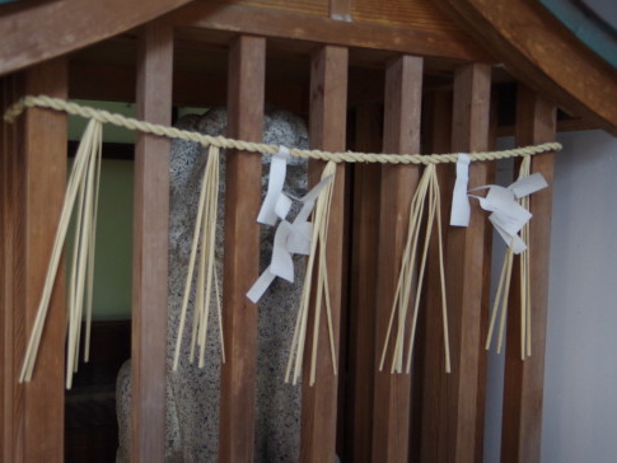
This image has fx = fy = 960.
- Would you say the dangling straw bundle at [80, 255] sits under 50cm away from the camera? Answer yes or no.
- no
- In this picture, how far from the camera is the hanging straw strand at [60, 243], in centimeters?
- 112.6cm
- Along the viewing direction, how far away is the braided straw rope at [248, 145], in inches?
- 47.7in
